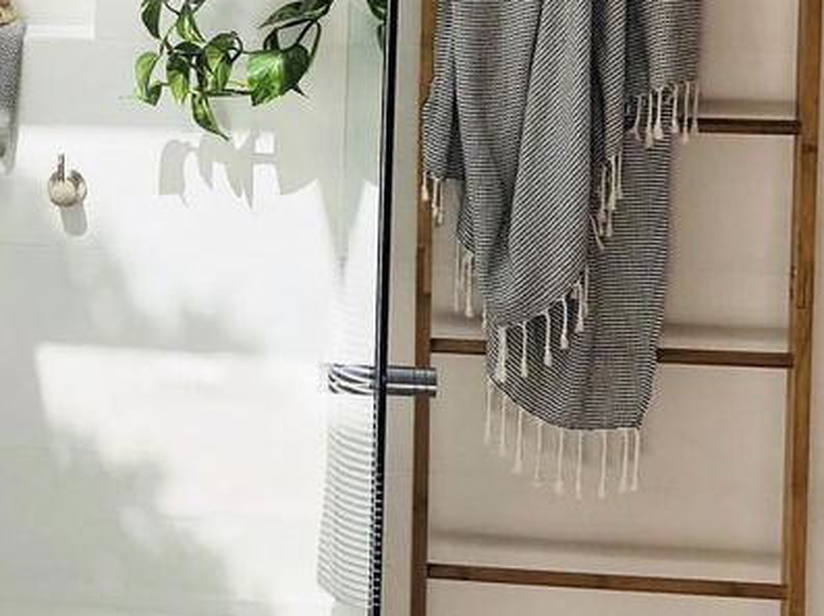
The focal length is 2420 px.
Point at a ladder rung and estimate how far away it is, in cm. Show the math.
Pixel: (665, 353)
Edges: (432, 345), (789, 361)
Apparent span = sqrt((789 - 432)**2 + (361 - 345)**2) = 357 px
Physical span ~ 49.8 cm
Distance = focal length * physical span / apparent span = 2420 * 49.8 / 357 = 337.6 cm
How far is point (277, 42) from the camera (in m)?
2.409
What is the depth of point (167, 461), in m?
2.446
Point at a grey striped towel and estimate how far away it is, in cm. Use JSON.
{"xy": [565, 23], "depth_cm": 321.7}
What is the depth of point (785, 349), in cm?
334.5
